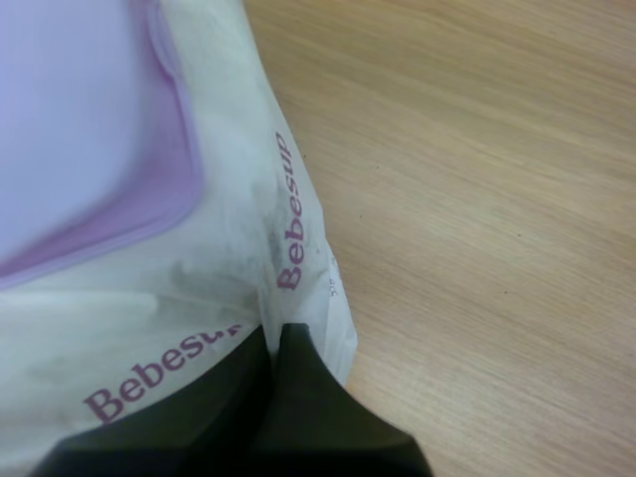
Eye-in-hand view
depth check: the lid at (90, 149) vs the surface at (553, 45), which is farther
the surface at (553, 45)
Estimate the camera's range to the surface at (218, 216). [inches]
5.9 in
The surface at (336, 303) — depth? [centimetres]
15.2 cm
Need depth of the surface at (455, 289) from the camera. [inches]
6.6 in
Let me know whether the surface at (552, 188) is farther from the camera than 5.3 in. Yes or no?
yes
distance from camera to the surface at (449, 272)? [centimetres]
17.0 cm
